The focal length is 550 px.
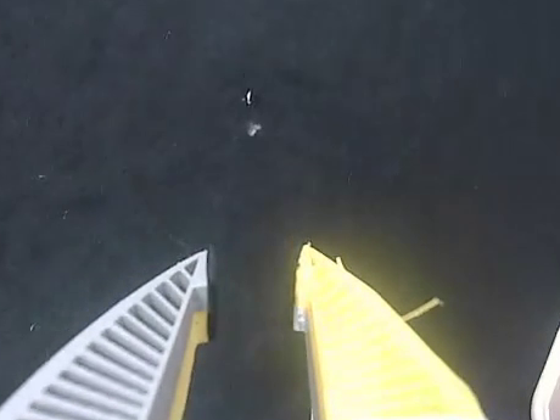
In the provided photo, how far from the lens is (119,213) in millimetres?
245

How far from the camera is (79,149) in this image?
9.85 inches

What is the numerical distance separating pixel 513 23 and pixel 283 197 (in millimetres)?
183

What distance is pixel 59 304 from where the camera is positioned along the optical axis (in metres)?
0.228

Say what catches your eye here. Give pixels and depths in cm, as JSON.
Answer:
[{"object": "bare table", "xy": [261, 12], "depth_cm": 29.3}]

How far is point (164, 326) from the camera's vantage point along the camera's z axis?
0.350ft

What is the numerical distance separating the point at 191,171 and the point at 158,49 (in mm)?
67

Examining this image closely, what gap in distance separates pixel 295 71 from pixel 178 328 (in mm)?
206

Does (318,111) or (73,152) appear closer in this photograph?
(73,152)

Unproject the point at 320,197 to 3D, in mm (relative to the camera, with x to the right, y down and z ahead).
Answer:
(20, -6, 266)

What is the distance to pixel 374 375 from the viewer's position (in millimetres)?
94

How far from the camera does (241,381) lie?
0.764 feet

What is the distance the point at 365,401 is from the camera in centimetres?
8.8

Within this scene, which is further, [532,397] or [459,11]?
[459,11]

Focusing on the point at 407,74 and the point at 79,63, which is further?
the point at 407,74

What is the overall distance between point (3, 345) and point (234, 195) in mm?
113

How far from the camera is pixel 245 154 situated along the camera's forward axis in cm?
26.6

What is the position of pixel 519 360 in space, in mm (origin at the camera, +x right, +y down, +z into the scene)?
(112, 71, 260)
